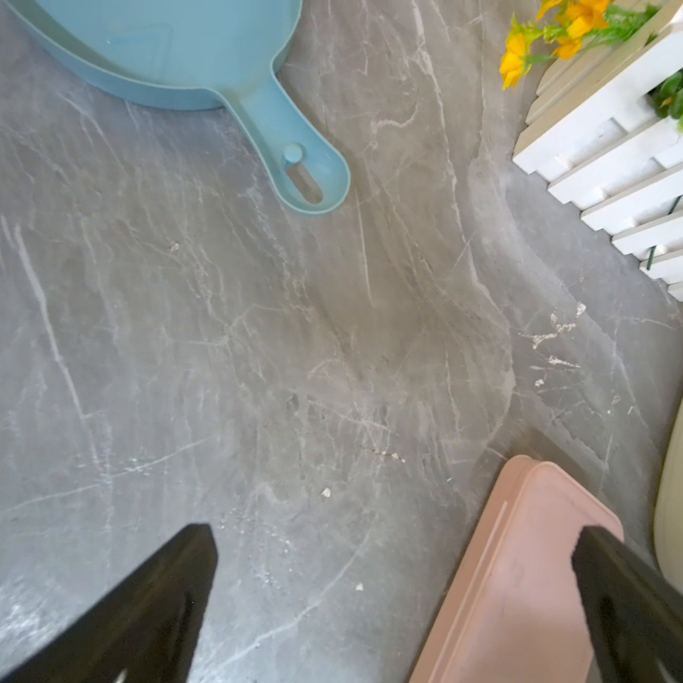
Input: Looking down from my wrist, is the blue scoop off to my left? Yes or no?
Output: Yes.
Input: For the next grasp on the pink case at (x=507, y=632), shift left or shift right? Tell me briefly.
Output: Looks like right.
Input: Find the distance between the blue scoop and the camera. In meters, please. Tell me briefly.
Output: Somewhere near 0.198 m.
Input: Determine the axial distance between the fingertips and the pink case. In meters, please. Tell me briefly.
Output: 0.055 m.
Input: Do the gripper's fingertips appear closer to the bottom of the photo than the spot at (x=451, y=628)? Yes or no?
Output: No.
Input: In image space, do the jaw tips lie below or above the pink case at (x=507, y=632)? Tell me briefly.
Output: The jaw tips appear above the pink case at (x=507, y=632) in the photo.
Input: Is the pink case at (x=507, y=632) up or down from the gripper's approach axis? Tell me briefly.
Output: It's down.
